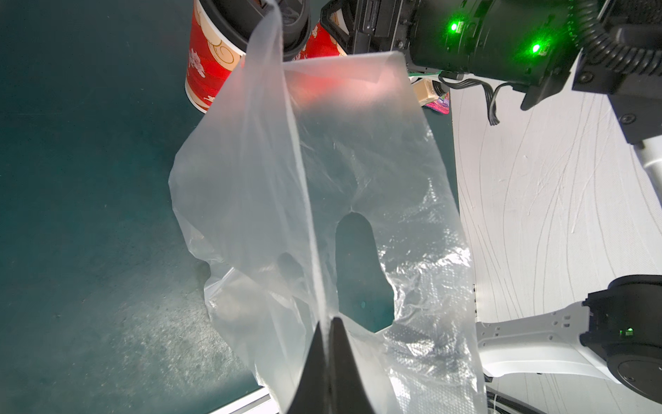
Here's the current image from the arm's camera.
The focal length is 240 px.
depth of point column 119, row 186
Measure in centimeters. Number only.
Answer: 24.0
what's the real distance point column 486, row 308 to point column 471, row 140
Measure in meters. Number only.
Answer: 0.457
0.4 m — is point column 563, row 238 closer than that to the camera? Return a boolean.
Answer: False
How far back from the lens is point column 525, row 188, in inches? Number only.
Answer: 23.7
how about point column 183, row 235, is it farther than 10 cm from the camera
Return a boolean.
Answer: True
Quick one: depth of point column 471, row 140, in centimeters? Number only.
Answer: 70.2
